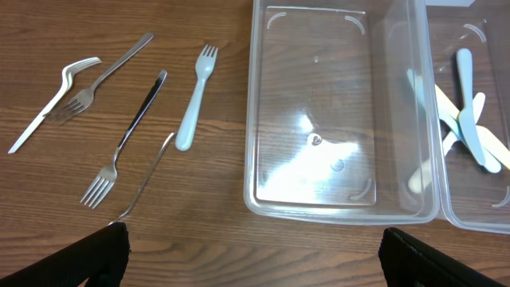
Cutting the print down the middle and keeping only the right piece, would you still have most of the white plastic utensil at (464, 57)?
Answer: yes
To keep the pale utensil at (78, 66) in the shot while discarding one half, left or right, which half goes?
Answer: right
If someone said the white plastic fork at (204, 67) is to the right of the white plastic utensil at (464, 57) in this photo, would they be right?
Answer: no
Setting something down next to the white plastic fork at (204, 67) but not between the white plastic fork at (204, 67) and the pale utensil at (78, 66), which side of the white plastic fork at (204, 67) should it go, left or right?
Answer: right
